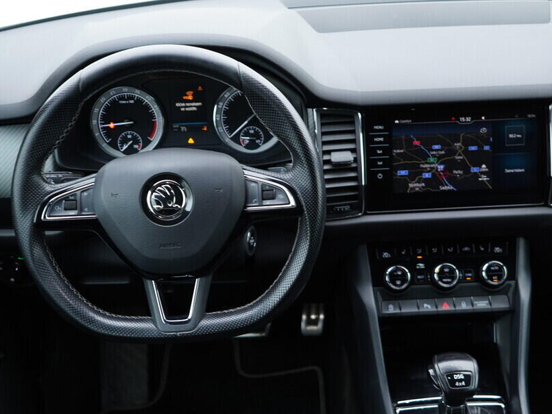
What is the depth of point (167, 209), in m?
0.802
